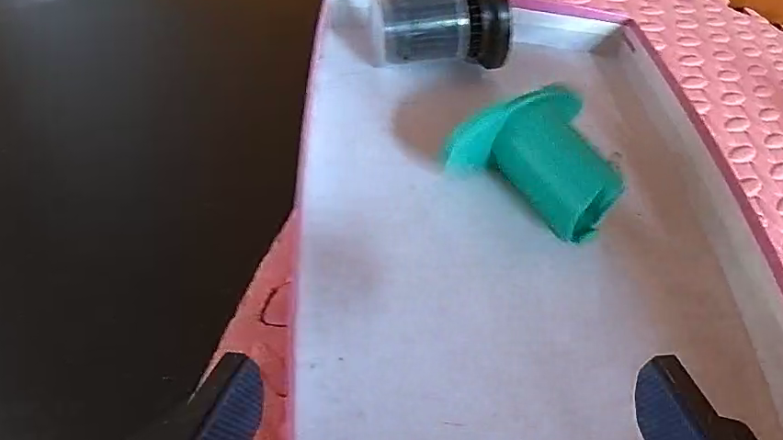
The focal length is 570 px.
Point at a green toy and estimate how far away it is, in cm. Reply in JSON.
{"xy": [526, 138], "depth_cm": 22.4}
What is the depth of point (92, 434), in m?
0.162
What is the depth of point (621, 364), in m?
0.195
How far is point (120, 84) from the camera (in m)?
0.301
